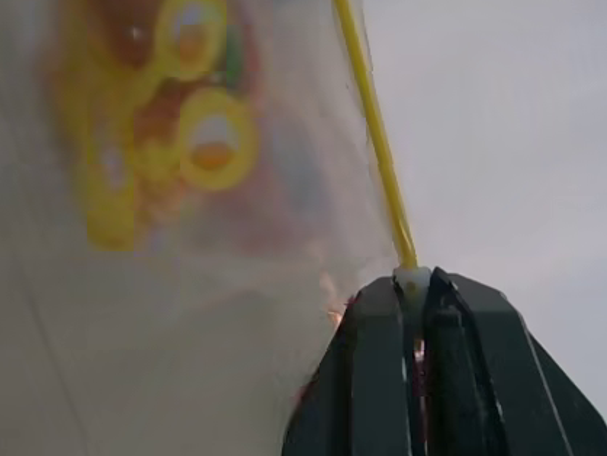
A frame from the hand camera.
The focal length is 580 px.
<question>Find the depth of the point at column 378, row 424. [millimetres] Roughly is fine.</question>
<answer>62 mm</answer>
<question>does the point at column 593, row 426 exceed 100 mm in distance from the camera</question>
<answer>no</answer>
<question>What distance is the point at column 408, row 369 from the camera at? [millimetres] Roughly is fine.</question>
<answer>69 mm</answer>
